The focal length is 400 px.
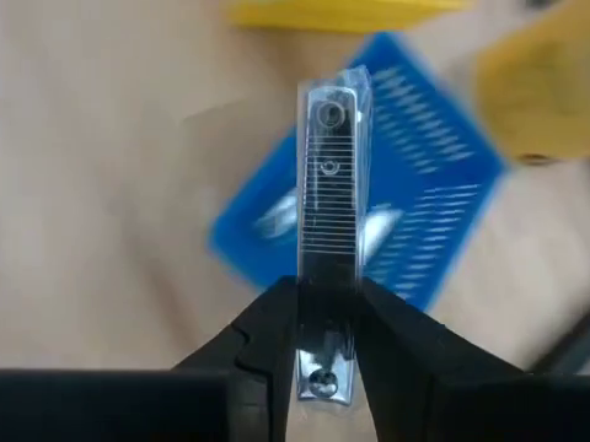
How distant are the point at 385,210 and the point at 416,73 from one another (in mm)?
87

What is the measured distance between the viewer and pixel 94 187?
0.674 ft

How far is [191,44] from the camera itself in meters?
0.233

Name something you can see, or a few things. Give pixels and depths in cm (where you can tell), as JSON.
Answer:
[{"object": "slim clear-wrapped toiletry", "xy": [331, 209]}, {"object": "blue bin", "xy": [396, 184], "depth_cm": 27.2}]

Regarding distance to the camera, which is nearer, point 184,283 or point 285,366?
point 285,366

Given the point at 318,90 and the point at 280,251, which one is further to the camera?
the point at 280,251

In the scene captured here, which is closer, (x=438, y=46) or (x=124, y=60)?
(x=124, y=60)

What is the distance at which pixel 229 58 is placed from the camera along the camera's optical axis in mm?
241

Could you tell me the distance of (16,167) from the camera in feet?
0.633

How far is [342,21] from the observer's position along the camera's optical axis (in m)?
0.247

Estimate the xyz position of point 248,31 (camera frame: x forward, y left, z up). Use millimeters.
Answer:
(247, 29, 118)

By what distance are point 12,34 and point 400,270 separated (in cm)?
24.2

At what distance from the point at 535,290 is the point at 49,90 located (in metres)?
0.361

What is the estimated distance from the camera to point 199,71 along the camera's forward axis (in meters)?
0.233

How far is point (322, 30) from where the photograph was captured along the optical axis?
0.859ft

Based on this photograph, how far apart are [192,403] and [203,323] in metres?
0.194

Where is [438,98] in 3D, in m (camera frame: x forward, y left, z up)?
(0.231, -0.083, 0.071)

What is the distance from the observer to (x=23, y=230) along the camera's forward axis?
192 millimetres
